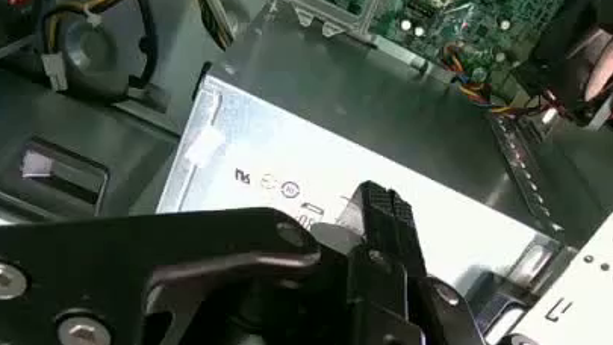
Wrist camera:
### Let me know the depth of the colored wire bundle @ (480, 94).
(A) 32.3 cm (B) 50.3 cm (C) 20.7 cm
A

